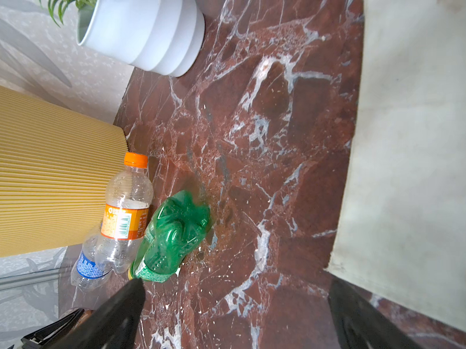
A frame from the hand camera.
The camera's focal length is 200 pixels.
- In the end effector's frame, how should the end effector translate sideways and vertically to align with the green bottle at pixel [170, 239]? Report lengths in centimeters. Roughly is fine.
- left: 6 cm / down: 4 cm
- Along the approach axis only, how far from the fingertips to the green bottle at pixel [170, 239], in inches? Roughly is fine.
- 3 in
